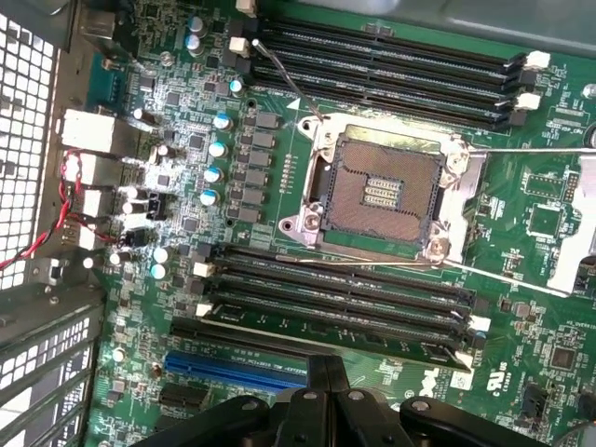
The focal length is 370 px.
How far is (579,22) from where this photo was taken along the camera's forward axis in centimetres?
17.4

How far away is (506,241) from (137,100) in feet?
0.727

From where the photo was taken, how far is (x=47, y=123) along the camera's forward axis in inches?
6.68

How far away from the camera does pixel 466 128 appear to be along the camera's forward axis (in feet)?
0.656

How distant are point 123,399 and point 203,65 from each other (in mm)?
201

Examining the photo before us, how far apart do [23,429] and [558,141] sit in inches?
11.95

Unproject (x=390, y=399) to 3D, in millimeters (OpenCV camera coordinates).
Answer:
(55, 100, 213)

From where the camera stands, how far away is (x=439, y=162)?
0.199 metres

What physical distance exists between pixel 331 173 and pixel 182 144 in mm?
86

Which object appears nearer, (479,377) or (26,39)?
(26,39)

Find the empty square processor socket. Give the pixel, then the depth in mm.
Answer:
(380, 194), 204 mm

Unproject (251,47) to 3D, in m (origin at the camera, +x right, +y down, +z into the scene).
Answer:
(-0.023, -0.092, 0.186)

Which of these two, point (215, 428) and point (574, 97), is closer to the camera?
point (215, 428)

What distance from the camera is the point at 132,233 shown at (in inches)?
7.68

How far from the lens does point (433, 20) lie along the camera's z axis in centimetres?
19.2

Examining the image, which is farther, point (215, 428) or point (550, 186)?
point (550, 186)

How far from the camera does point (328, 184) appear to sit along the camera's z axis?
204 mm

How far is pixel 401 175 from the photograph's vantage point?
0.660 feet
